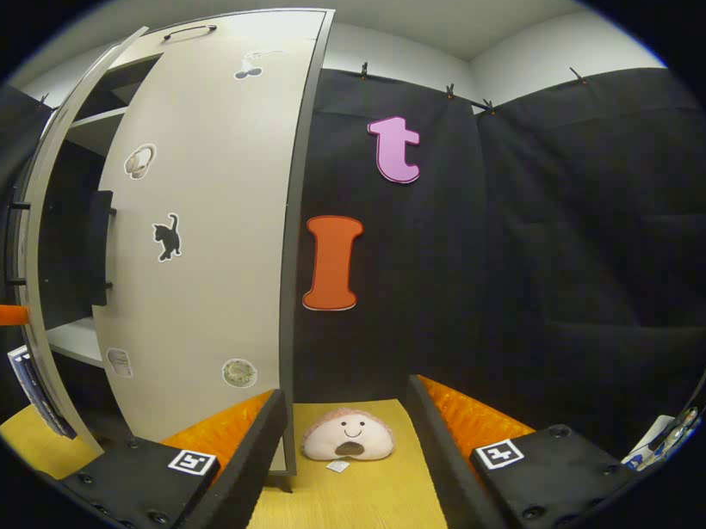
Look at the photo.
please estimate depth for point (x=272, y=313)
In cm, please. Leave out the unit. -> 29.7
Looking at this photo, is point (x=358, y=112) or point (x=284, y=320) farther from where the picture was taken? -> point (x=358, y=112)
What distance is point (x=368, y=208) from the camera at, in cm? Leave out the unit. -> 89.2
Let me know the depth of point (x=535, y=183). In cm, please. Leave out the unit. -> 79.3
